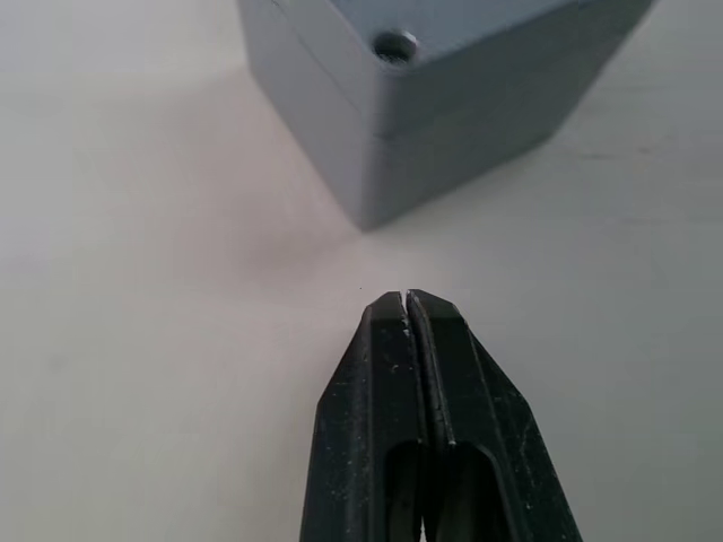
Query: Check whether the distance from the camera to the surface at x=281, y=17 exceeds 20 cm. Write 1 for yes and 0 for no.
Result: 0
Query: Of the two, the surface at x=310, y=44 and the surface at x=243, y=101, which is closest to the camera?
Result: the surface at x=310, y=44
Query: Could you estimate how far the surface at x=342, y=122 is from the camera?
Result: around 9 cm
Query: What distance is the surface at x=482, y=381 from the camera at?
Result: around 6 cm
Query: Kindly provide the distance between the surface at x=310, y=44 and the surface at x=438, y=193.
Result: around 6 cm
